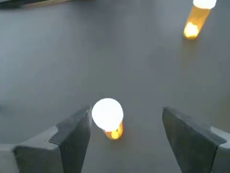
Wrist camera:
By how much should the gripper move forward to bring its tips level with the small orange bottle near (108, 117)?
1.8 cm
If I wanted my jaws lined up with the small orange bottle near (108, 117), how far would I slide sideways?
left 1.3 cm
